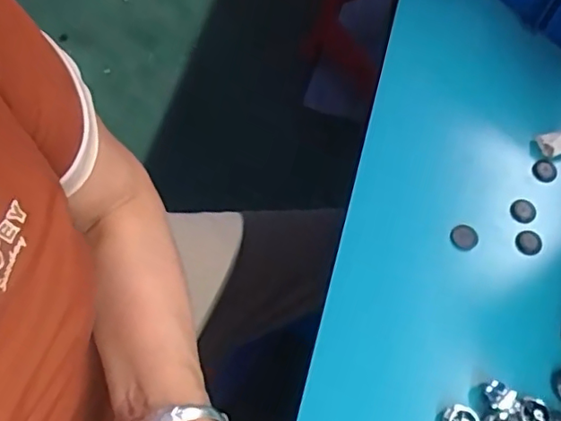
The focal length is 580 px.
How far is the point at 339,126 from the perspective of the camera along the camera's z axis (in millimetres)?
1362

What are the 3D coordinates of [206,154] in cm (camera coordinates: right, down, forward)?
(-19.4, -14.7, 151.1)

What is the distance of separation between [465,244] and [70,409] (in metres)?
0.322

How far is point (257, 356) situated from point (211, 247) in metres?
0.143

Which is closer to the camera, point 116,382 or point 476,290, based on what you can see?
point 116,382

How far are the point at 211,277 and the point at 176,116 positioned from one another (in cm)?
98.6

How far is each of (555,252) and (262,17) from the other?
1105 mm

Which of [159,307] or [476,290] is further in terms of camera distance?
[476,290]

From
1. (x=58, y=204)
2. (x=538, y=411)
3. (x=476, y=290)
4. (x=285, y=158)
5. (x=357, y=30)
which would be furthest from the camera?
(x=285, y=158)

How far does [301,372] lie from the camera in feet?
2.149

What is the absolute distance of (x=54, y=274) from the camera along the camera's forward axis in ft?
1.017

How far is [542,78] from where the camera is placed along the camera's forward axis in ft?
1.767

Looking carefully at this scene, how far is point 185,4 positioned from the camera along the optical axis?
1.443 metres

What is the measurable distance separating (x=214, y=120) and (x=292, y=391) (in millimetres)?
977

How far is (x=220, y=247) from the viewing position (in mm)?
632

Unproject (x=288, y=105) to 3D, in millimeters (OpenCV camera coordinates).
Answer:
(19, -259, 1416)

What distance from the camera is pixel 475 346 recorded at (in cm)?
43.5

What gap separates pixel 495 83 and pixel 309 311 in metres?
0.317

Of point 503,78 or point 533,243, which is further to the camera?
point 503,78

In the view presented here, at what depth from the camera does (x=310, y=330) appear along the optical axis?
66.4cm

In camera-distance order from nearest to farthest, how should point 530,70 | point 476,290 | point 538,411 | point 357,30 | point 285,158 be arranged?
point 538,411 → point 476,290 → point 530,70 → point 357,30 → point 285,158

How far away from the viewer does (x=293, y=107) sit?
1.410 metres

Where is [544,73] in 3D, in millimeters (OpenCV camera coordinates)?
(248, -128, 540)
